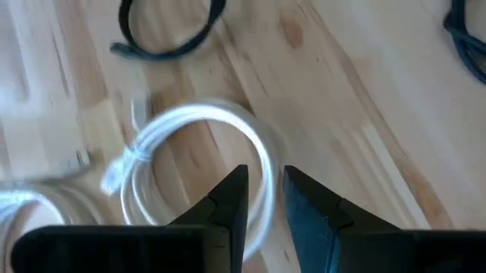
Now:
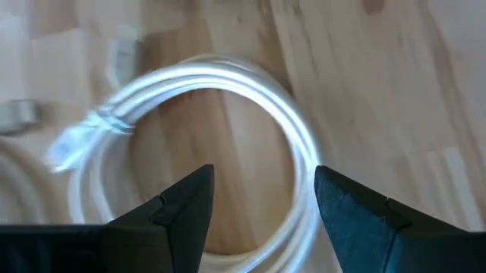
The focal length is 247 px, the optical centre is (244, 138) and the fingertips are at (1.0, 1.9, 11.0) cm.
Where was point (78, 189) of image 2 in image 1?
[125, 204]
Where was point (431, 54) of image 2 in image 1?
[340, 65]
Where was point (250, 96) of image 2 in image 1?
[226, 121]
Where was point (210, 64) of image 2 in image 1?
[196, 104]
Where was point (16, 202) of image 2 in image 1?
[89, 219]
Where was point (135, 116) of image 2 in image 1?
[152, 147]
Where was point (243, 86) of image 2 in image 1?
[220, 115]
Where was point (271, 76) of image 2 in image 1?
[237, 103]
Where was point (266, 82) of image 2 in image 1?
[235, 109]
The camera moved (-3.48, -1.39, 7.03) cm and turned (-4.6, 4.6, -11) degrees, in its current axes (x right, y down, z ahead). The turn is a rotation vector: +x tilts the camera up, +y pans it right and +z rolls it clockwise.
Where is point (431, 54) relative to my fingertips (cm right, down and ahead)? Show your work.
Same point in image 1: (340, 65)
Lens distortion: small
With the camera's turn undone = (340, 65) rotated by (4.6, -4.6, 11) degrees = (334, 63)
Disparity in x = 334 - 431 = -97 px
Pixels from centre = 334 - 244 = 90 px
Depth = (focal length · move right - pixels from centre · move ahead) / disparity = (247 · (-3.48) - 90 · 7.03) / (-97) = (-859.56 - 632.7) / (-97) = -1492.26 / (-97) = 15.4 cm
Right of the camera ≈ 11.8 cm
Down from the camera ≈ -5.3 cm
From the fingertips = (right, down, depth) - fingertips = (11.8, -5.3, 15.4) - (1.0, 1.9, 11.0) = (10.8, -7.2, 4.4) cm
Would closing now pinch that exact spot? no
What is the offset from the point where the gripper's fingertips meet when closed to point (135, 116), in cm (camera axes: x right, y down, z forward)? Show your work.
Same point in image 1: (152, 147)
Lens distortion: small
With the camera's turn undone = (152, 147) rotated by (4.6, -4.6, 11) degrees = (130, 107)
Disparity in y = 107 - 116 = -9 px, too small to triangulate
Estimated depth ≈ 14.6 cm
Right of the camera = (x - centre x) · depth / focal length = (135 - 244) · 14.6 / 247 = -6.4 cm
Down from the camera = (y - centre y) · depth / focal length = (116 - 138) · 14.6 / 247 = -1.3 cm
From the fingertips = (right, down, depth) - fingertips = (-6.4, -1.3, 14.6) - (1.0, 1.9, 11.0) = (-7.4, -3.2, 3.6) cm
Would closing now pinch that exact spot? no
